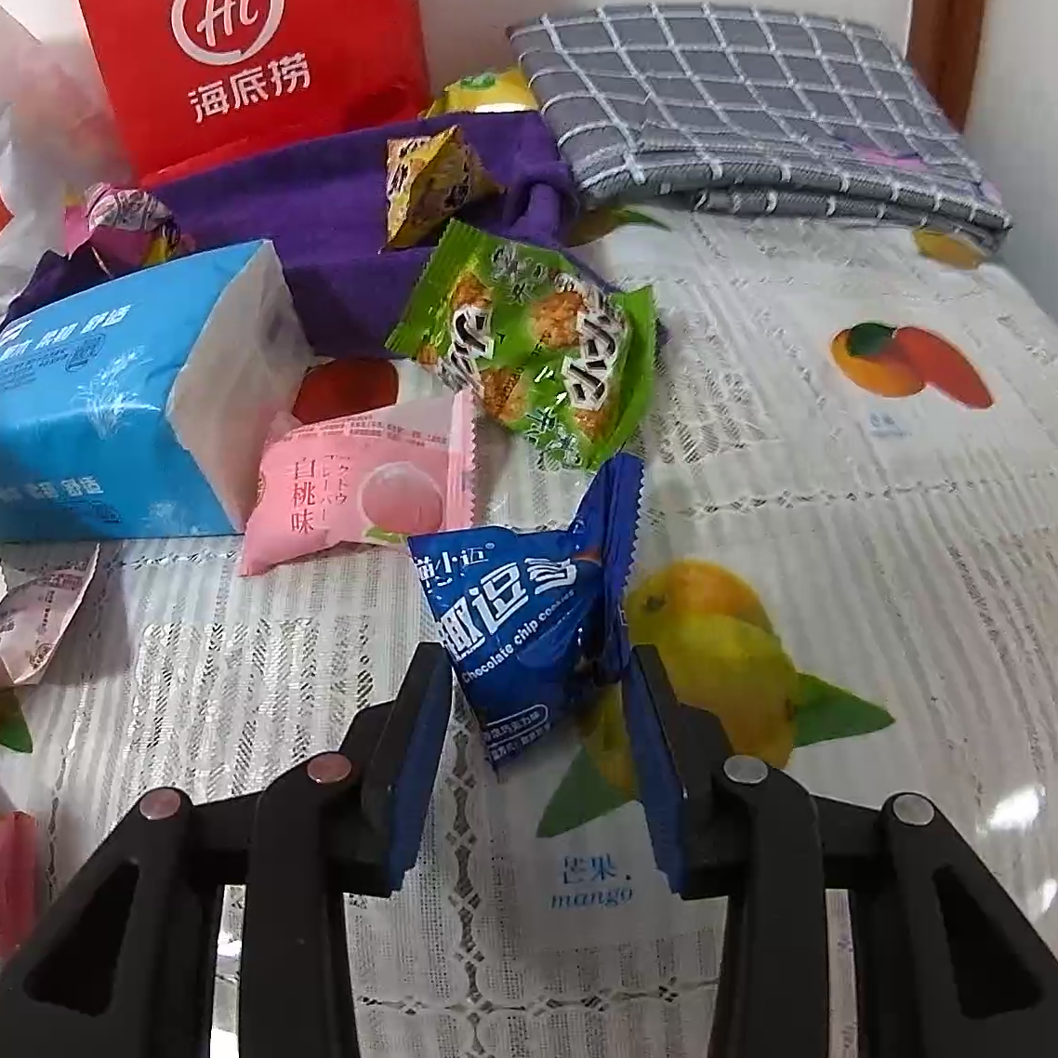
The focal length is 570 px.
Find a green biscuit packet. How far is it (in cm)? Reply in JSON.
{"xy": [507, 321], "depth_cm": 15.2}
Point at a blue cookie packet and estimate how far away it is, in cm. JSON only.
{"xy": [527, 611], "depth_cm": 10.8}
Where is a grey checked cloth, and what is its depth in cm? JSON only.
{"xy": [713, 107], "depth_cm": 28.7}
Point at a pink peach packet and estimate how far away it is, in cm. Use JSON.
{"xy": [383, 476], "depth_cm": 14.6}
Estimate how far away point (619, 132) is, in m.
0.257
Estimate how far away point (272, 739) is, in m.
0.122
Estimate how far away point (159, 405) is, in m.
0.120
